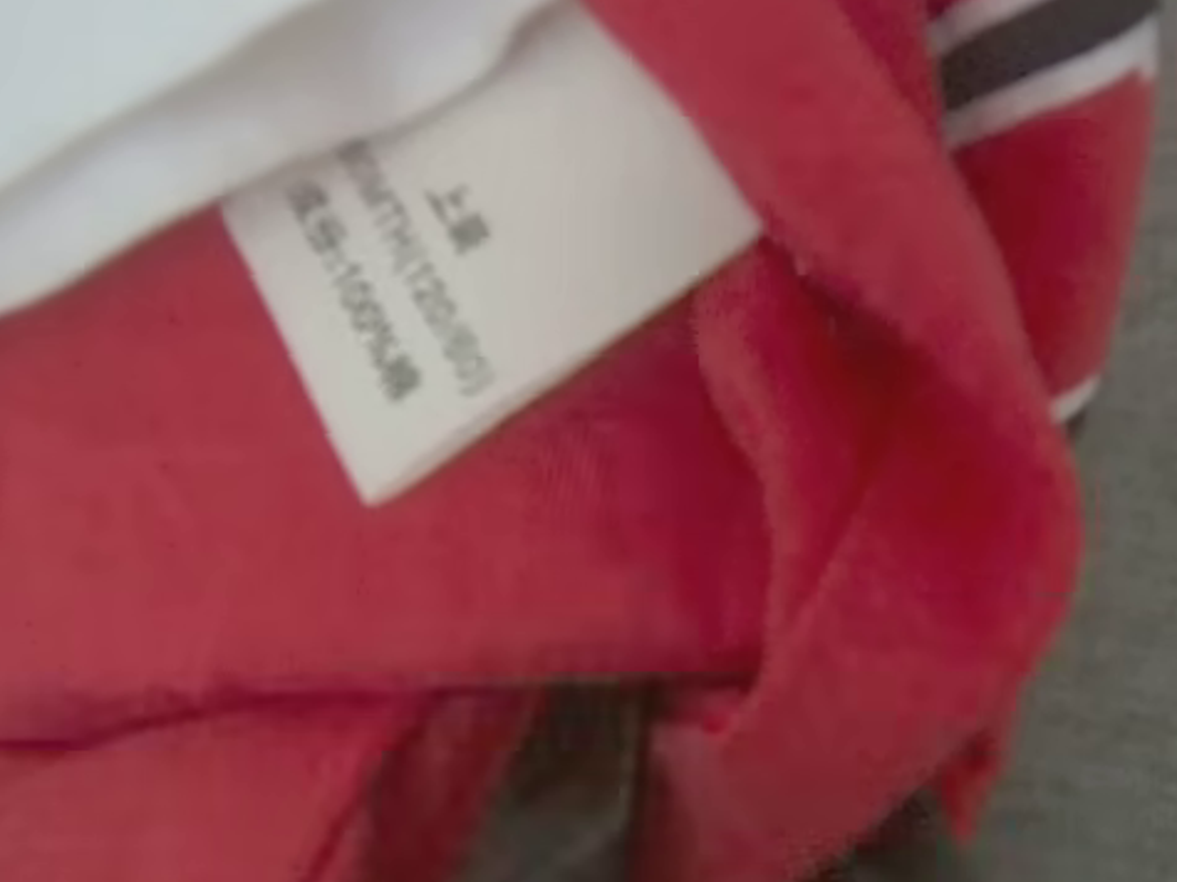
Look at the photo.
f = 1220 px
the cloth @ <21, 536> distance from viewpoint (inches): 3.6
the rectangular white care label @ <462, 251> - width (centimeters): 1.9
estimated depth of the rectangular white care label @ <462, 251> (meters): 0.080
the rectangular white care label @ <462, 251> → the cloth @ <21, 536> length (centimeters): 4.1
